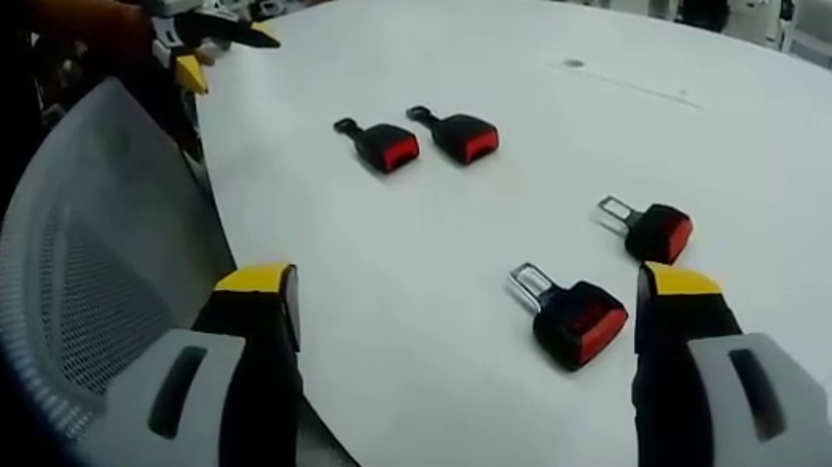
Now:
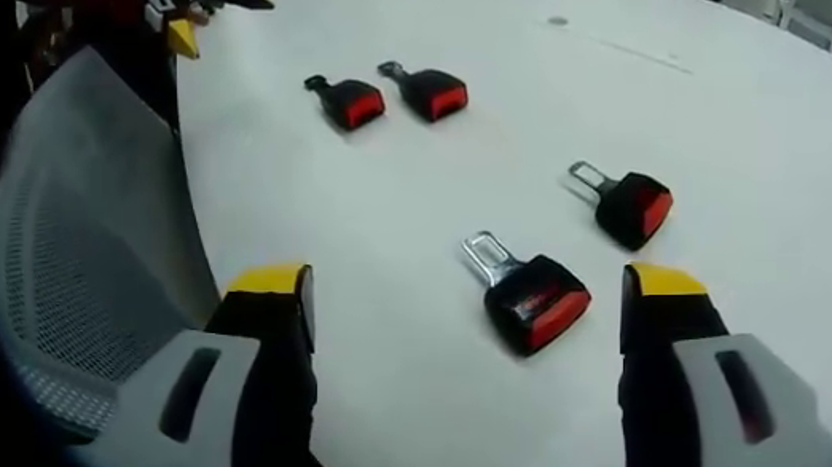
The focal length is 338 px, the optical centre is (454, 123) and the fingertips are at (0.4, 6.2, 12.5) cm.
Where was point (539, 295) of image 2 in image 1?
[582, 316]
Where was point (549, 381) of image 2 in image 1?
[594, 392]
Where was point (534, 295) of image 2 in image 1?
[578, 317]
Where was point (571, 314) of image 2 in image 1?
[611, 331]
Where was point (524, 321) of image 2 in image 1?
[569, 339]
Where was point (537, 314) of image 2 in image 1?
[582, 333]
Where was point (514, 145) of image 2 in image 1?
[544, 184]
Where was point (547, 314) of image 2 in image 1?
[590, 332]
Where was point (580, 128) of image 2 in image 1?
[603, 165]
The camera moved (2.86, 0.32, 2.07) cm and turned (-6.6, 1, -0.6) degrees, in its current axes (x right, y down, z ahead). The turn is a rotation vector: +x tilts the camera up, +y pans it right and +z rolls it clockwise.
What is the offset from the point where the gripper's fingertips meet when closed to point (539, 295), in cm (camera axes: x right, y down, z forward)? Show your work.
In image 1: (582, 316)
Lens distortion: too large to triangulate
Depth by eye ≈ 16.4 cm
Right of the camera ≈ 4.7 cm
Down from the camera ≈ 9.5 cm
Offset = (right, down, depth) - fingertips = (4.7, 9.5, 16.4) - (0.4, 6.2, 12.5) = (4.3, 3.3, 3.9) cm
Is that point where the fingertips would close? no
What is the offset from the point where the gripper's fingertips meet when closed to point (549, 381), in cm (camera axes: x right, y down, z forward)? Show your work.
In image 1: (594, 392)
Lens distortion: too large to triangulate
Depth by eye ≈ 14.5 cm
Right of the camera ≈ 5.4 cm
Down from the camera ≈ 14.7 cm
Offset = (right, down, depth) - fingertips = (5.4, 14.7, 14.5) - (0.4, 6.2, 12.5) = (5.0, 8.5, 2.0) cm
Is that point where the fingertips would close? no
